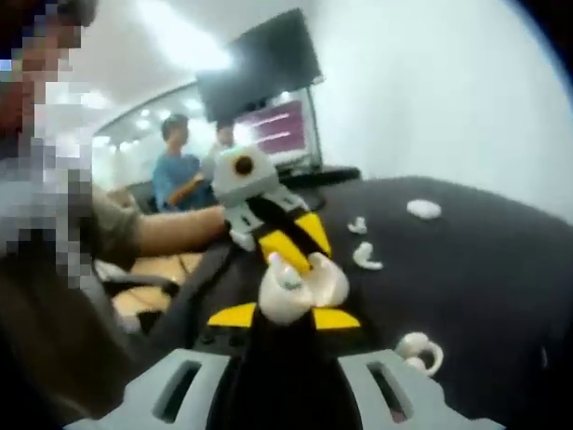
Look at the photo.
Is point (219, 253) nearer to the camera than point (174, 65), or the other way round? Point (219, 253)
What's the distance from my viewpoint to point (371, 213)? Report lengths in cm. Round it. 32 cm
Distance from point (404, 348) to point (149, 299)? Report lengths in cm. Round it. 168 cm
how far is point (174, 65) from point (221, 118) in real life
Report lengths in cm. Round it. 266 cm
